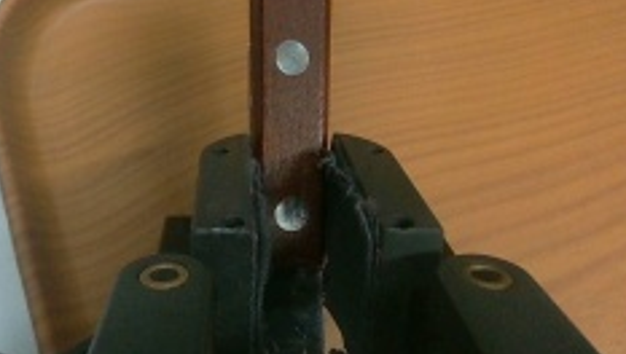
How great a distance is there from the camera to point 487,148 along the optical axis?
161 mm

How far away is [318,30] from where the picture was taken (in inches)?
3.58

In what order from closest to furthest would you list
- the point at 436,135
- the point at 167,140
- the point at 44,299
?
the point at 44,299 → the point at 167,140 → the point at 436,135

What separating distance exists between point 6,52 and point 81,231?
44mm

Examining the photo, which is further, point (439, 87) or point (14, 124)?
point (439, 87)

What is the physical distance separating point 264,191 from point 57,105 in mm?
67

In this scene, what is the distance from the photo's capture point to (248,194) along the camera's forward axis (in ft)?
0.267

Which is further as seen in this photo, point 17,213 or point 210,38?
point 210,38

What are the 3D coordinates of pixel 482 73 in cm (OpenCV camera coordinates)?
(4.6, -2.8, 16.6)

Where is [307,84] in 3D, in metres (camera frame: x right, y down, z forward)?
(-0.001, -0.014, 0.091)

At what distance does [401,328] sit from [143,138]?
0.080 meters

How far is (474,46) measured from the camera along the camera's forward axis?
0.168 meters

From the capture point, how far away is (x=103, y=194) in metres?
0.128

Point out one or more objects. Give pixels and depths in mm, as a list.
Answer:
- wooden tray [538, 46]: 175 mm
- brown wooden handle [291, 6]: 90 mm

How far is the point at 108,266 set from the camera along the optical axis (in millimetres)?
124

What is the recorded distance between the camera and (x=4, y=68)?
0.121m

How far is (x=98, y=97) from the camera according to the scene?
13.3 centimetres

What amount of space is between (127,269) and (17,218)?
0.183 ft
